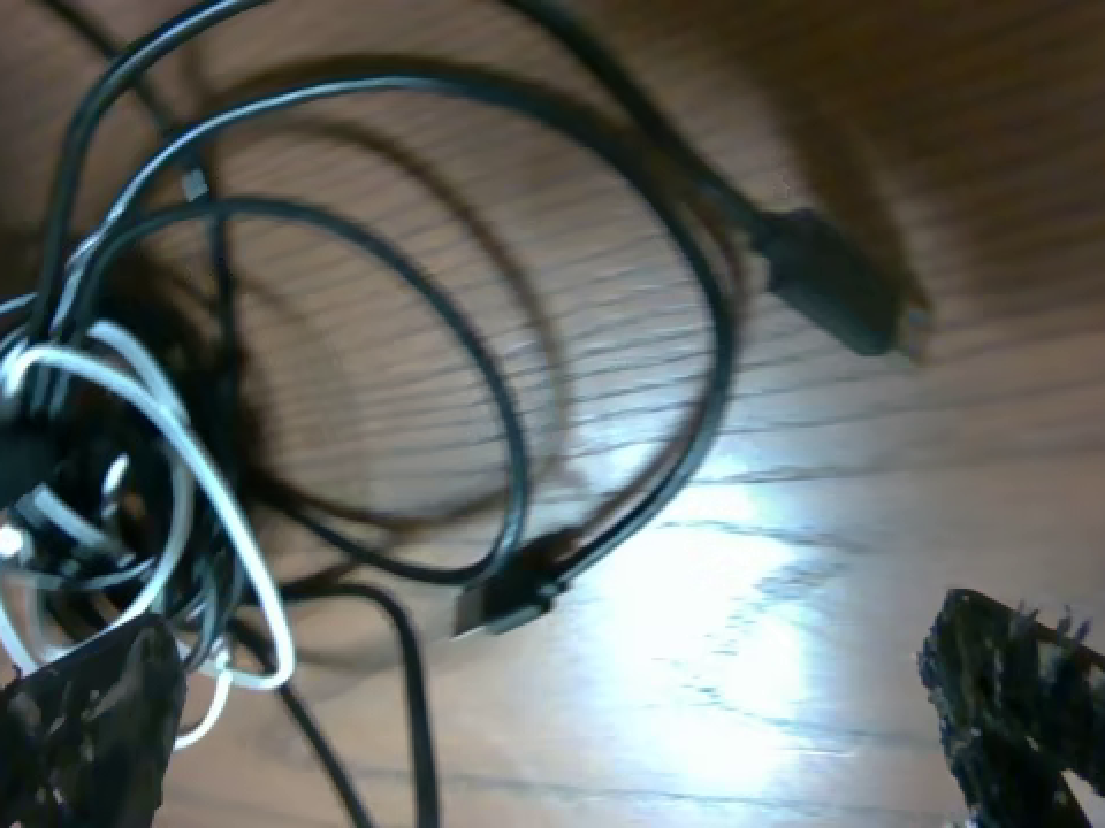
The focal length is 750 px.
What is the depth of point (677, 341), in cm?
15.4
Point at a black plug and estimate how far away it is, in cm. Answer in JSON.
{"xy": [829, 284], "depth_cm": 14.1}
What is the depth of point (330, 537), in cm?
20.1
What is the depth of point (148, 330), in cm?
19.6
